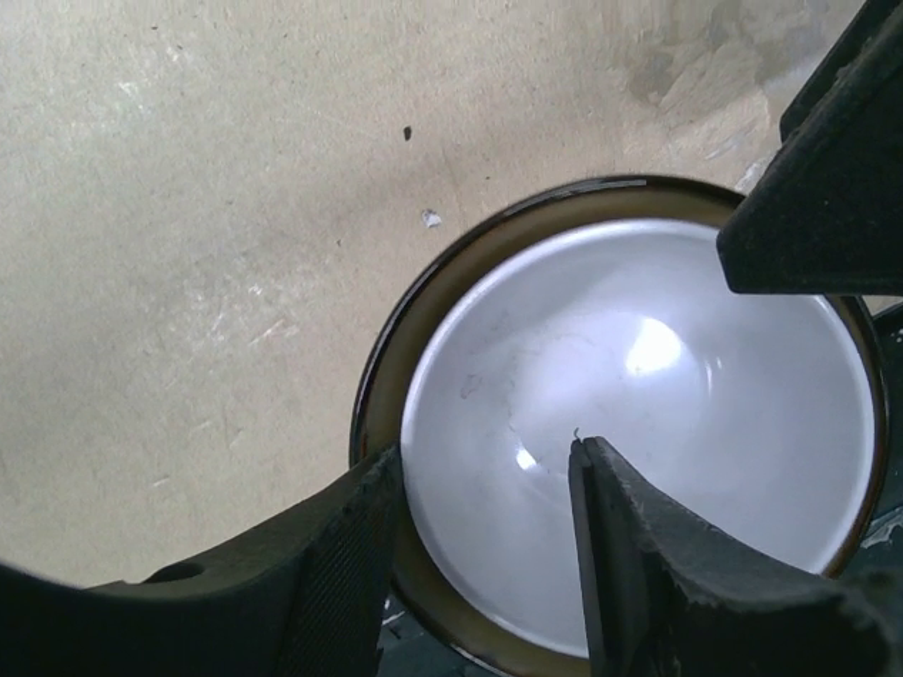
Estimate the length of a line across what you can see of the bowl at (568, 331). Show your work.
Actual span ~ 11.3 cm
Edge pixels: (408, 505), (862, 308)
Span in pixels = sqrt((862 - 408)**2 + (505 - 308)**2) = 495 px
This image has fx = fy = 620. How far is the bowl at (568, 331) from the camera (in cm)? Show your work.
Distance from the camera = focal length * actual span / span in pixels = 620 * 11.3 / 495 = 14.2 cm
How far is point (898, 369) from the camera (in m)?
0.211
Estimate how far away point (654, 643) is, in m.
0.073
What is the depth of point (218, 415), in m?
0.199
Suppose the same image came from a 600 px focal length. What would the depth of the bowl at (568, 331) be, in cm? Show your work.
Distance from the camera = focal length * actual span / span in pixels = 600 * 11.3 / 495 = 13.7 cm
